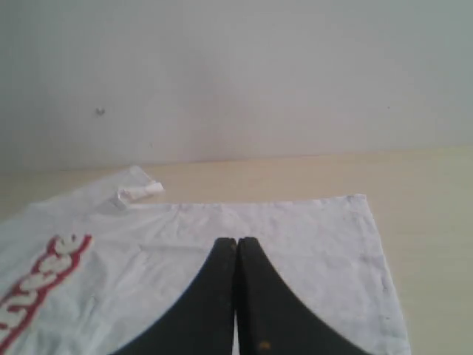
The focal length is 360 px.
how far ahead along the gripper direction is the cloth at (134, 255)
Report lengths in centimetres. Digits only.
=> 32.4
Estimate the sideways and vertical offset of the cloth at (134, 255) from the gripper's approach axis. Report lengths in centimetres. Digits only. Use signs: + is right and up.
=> -13.6, -21.8
